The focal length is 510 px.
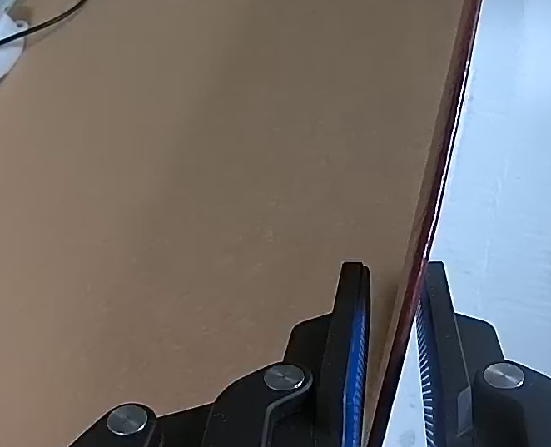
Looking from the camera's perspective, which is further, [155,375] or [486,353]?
[155,375]

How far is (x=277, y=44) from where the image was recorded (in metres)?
0.264

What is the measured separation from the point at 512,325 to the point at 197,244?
5.41 inches

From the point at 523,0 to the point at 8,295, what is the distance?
0.321m

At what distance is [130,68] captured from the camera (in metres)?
0.280

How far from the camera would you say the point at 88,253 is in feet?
0.786

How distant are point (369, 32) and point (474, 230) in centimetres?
12.3

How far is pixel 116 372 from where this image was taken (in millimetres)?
214

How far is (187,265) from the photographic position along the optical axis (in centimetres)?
22.6

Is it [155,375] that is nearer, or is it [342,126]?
[155,375]

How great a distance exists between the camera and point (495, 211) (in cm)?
20.2

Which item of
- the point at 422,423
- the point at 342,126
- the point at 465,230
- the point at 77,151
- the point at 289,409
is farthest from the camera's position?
the point at 77,151

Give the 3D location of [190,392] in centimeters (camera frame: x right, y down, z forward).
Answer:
(-3.8, 7.0, 20.5)

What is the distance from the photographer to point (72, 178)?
25.9cm

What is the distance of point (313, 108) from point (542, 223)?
120 mm

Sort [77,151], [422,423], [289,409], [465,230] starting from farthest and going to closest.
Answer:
[77,151] > [465,230] > [422,423] > [289,409]

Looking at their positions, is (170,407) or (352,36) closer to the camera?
(170,407)

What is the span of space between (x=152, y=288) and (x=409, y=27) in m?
0.184

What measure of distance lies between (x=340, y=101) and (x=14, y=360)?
209 millimetres

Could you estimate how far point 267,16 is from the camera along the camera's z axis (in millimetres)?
274

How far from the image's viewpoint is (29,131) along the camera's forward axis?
0.920 feet

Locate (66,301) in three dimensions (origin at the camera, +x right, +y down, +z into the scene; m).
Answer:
(-0.103, 0.040, 0.233)

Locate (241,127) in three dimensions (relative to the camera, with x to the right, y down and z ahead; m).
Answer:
(-0.017, -0.046, 0.247)
